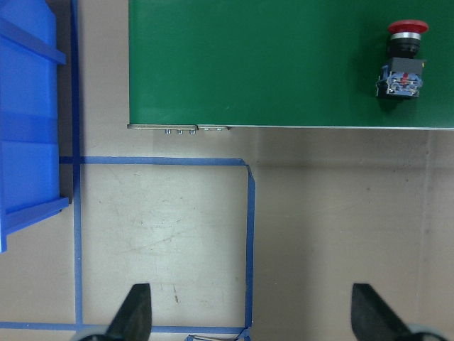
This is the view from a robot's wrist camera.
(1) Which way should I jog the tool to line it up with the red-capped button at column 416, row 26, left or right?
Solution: Easy: right.
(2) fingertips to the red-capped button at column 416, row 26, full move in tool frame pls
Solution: Move 0.183 m right, 0.188 m up and 0.208 m forward.
